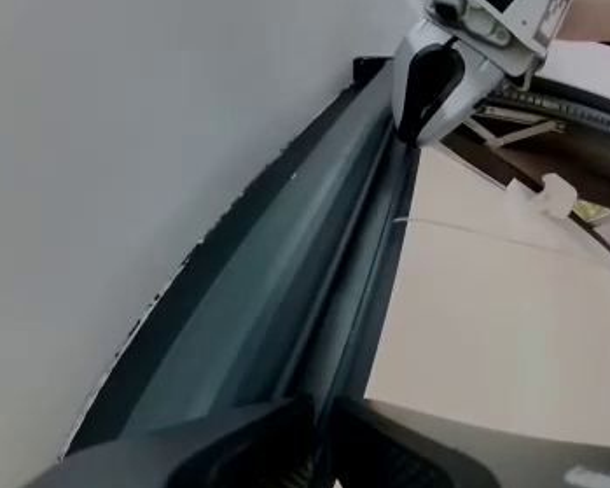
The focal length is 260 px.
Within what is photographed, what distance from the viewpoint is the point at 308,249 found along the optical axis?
0.139m

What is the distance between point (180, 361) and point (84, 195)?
110mm

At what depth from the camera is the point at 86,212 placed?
13.1cm

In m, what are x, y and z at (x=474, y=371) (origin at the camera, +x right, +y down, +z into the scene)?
(0.181, 0.134, 0.230)

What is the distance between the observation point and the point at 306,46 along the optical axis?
0.322 meters

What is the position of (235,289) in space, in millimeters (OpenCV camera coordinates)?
(-35, 22, 127)

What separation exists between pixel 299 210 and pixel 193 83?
13.8 centimetres

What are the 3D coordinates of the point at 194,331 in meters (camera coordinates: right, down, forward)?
(-0.052, 0.040, 0.116)

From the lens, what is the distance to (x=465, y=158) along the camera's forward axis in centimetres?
47.0

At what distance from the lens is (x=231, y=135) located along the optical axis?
23.7 cm

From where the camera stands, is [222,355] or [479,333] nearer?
[222,355]

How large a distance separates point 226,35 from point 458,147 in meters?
0.459

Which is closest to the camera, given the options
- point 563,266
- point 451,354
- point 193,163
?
point 193,163

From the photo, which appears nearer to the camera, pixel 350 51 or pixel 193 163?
pixel 193 163

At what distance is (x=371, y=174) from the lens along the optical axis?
0.190 meters

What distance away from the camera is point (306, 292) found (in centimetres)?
12.8

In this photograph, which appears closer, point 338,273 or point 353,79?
point 338,273

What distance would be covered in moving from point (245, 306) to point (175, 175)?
0.127 m

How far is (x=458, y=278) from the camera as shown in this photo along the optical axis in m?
0.303

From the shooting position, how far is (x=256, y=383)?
0.103 metres

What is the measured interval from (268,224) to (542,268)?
0.474 meters

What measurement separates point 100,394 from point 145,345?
5.2 centimetres

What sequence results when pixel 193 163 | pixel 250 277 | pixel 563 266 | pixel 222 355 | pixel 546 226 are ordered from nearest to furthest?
1. pixel 222 355
2. pixel 250 277
3. pixel 193 163
4. pixel 563 266
5. pixel 546 226
